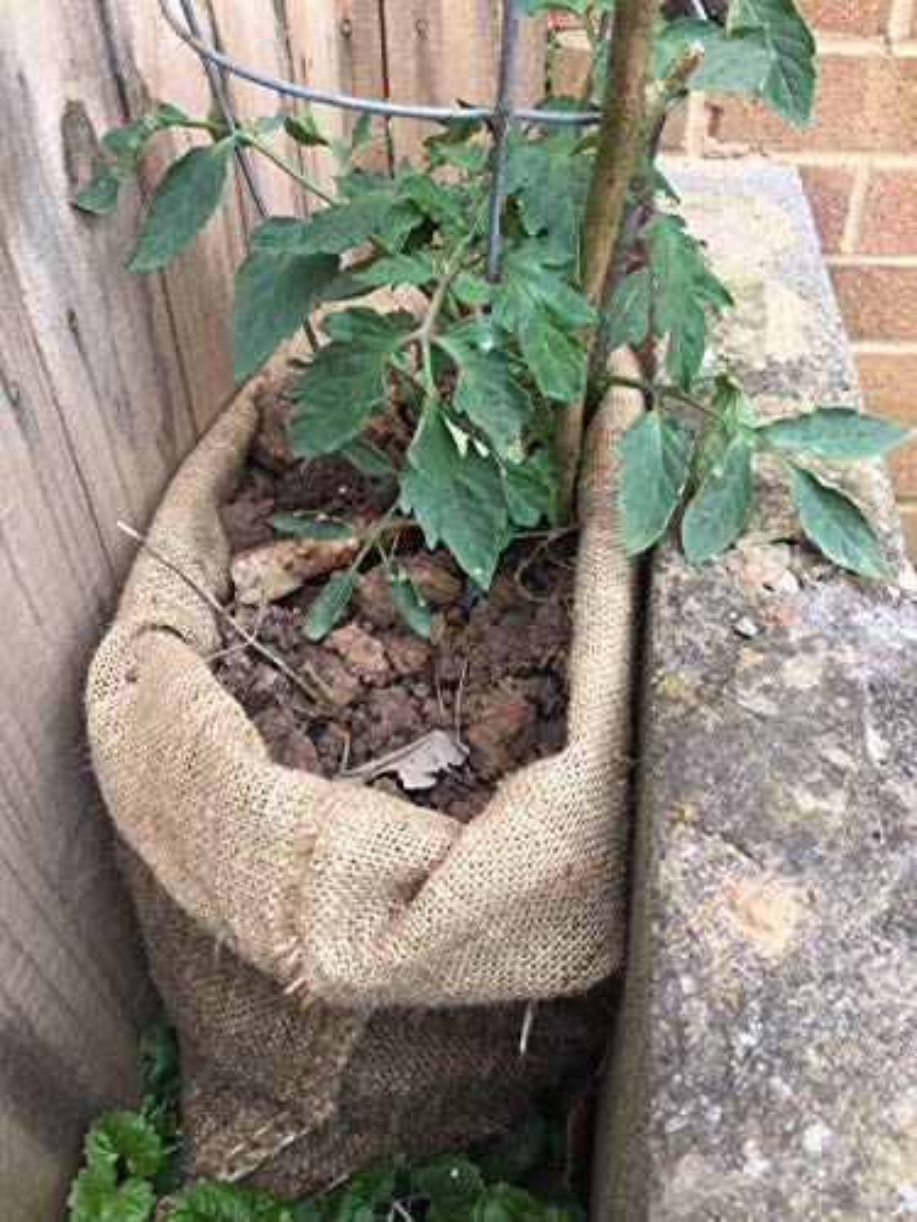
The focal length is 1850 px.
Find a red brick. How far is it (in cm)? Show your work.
Pixel: (830, 201)
Opposite edges: (825, 167), (832, 250)
Size in pixels = √((832 − 825)² + (250 − 167)²) = 83 px
Physical size ≈ 6.3 cm
Distance = focal length × physical size ÷ size in pixels = 1850 × 6.3 ÷ 83 = 140.4 cm
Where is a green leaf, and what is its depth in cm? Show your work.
Pixel: (456, 497)
Opposite edges: (424, 409), (490, 582)
Size in pixels = √((490 − 424)² + (582 − 409)²) = 185 px
Physical size ≈ 9.7 cm
Distance = focal length × physical size ÷ size in pixels = 1850 × 9.7 ÷ 185 = 97.0 cm
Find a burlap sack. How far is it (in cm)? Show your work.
Pixel: (360, 885)
Opposite edges: (243, 394), (426, 1149)
Size in pixels = √((426 − 243)² + (1149 − 394)²) = 777 px
Physical size ≈ 42.0 cm
Distance = focal length × physical size ÷ size in pixels = 1850 × 42.0 ÷ 777 = 100.0 cm
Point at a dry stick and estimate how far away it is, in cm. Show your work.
Pixel: (231, 619)
Opposite edges: (118, 524), (331, 702)
Size in pixels = √((331 − 118)² + (702 − 524)²) = 278 px
Physical size ≈ 16.4 cm
Distance = focal length × physical size ÷ size in pixels = 1850 × 16.4 ÷ 278 = 109.1 cm
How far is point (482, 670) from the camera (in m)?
1.095
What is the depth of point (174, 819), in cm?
99.5
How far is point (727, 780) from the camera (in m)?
0.926
